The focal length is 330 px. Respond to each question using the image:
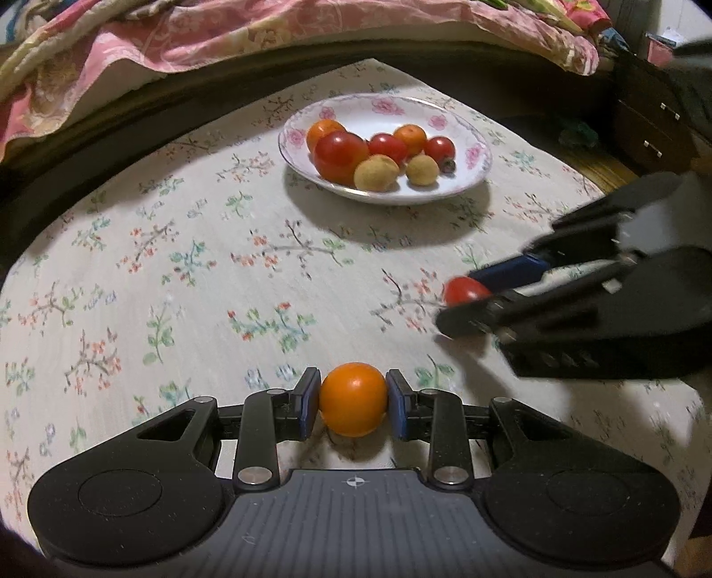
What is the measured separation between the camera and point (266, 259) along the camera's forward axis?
8.65 inches

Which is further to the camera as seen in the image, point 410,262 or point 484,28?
point 484,28

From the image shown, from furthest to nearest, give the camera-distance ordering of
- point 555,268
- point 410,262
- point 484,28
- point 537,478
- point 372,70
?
point 484,28
point 372,70
point 410,262
point 555,268
point 537,478

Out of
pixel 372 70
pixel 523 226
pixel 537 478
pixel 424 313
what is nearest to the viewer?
pixel 537 478

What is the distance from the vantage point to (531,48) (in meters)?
0.481

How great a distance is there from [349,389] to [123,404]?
13.9 cm

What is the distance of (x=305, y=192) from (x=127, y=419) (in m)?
0.213

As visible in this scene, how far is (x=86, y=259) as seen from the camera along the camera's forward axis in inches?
8.27

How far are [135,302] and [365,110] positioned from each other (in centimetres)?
28.4

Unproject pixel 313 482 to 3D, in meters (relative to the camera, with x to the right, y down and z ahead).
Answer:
(-0.010, 0.037, 0.060)

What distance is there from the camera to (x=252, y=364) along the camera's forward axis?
6.95 inches

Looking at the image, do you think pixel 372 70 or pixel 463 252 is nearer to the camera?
pixel 463 252

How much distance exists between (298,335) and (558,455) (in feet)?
0.502

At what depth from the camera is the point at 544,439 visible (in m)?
0.074

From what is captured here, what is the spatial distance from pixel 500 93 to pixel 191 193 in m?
0.649

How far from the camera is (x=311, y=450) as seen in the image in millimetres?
153

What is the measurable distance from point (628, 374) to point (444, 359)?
11.7 cm

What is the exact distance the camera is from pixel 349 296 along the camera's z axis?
20.6 cm

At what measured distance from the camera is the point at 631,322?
7.1cm

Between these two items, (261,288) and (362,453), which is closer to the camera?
(362,453)

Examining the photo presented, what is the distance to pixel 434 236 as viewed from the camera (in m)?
0.240

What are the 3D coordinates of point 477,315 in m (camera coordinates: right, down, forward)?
(0.058, 0.007, 0.156)

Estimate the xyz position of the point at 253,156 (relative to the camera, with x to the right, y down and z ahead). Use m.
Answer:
(-0.103, -0.140, 0.290)
